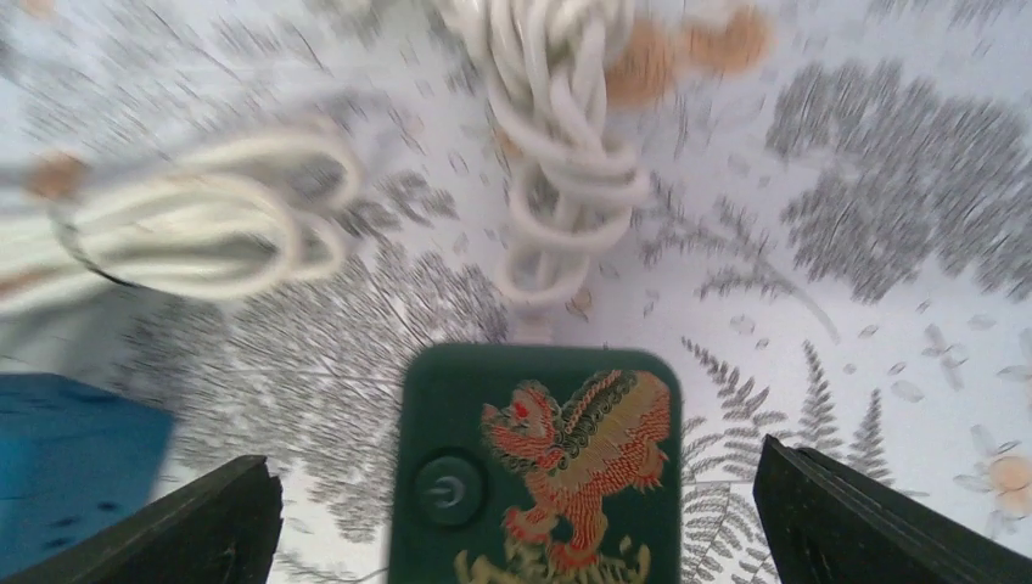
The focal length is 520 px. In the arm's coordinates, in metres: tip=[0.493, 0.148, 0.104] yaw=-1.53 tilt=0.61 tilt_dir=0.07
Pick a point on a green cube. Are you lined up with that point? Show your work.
Green cube: pixel (542, 475)
Spot straight below the gripper: (528, 481)
Gap right in the image ≈ 0.002 m
Gap up in the image ≈ 0.002 m
Image right, in the arm's axes = (cos(yaw), sin(yaw)) = (cos(-1.53), sin(-1.53)) = (0.041, -0.999)
Image up, in the arm's axes = (-sin(yaw), cos(yaw)) = (0.999, 0.041)
Move = gap right × image right + gap up × image up = 0.002 × (0.041, -0.999) + 0.002 × (0.999, 0.041) = (0.002, -0.002) m
New position = tip + move = (0.493, 0.148) + (0.002, -0.002) = (0.495, 0.146) m
Length of the move = √(0.002² + (-0.002)²) = 0.003 m
Lined up (within 0.02 m)? 0.003 < 0.02, so yes
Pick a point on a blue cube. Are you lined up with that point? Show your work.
Blue cube: pixel (67, 475)
Spot straight below the gripper: (528, 481)
Gap right in the image ≈ -0.137 m
Gap up in the image ≈ -0.007 m
Image right, in the arm's axes = (cos(yaw), sin(yaw)) = (cos(-1.53), sin(-1.53)) = (0.041, -0.999)
Image up, in the arm's axes = (-sin(yaw), cos(yaw)) = (0.999, 0.041)
Move = gap right × image right + gap up × image up = -0.137 × (0.041, -0.999) + (-0.007) × (0.999, 0.041) = (-0.013, 0.137) m
New position = tip + move = (0.493, 0.148) + (-0.013, 0.137) = (0.480, 0.285) m
Length of the move = √((-0.013)² + 0.137²) = 0.138 m
Lined up (within 0.02 m)? 0.138 ≥ 0.02, so no
